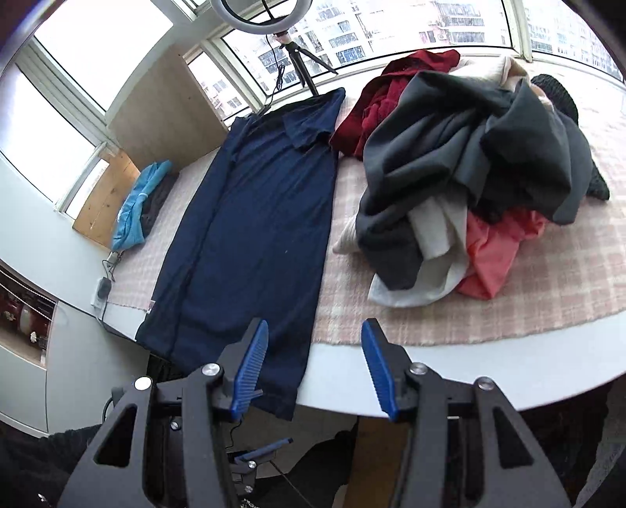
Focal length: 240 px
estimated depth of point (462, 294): 236 mm
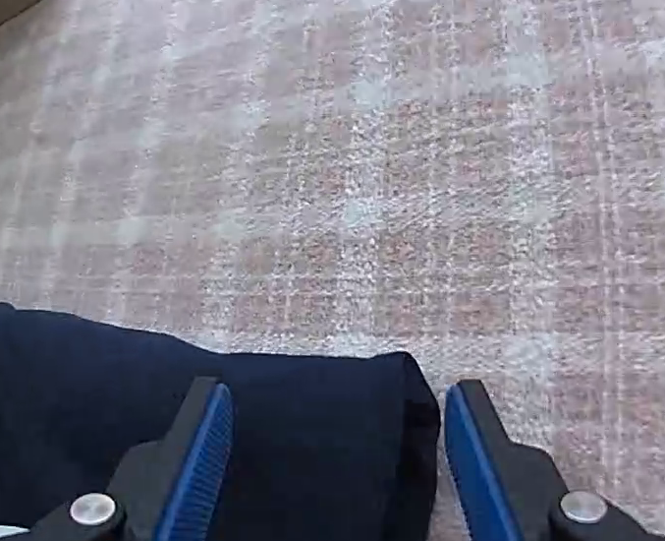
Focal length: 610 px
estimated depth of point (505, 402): 138 mm
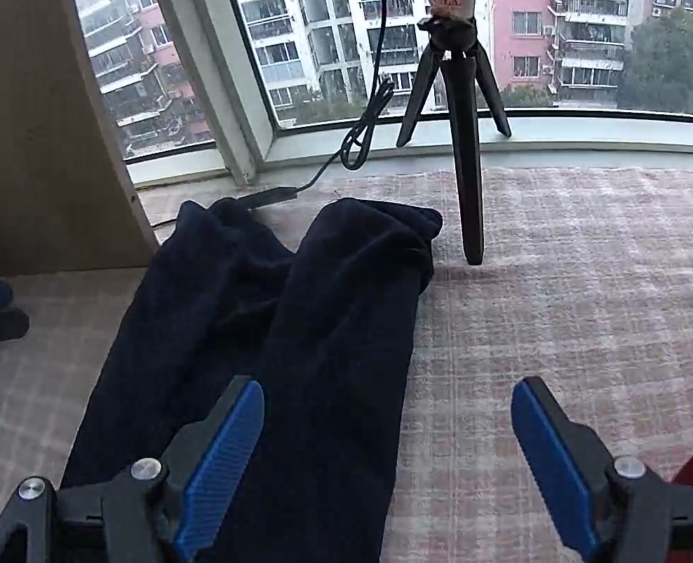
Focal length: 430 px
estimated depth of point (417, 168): 457 mm
